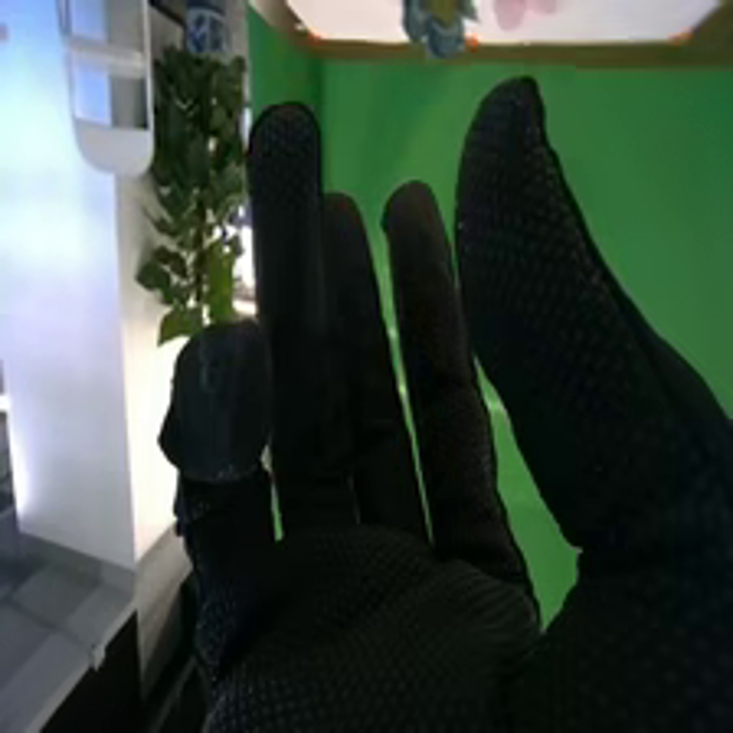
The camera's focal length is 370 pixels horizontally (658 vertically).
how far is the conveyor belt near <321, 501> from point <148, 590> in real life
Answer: can't see any conveyor belt
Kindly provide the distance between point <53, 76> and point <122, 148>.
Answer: 0.56 m
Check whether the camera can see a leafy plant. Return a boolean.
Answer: true
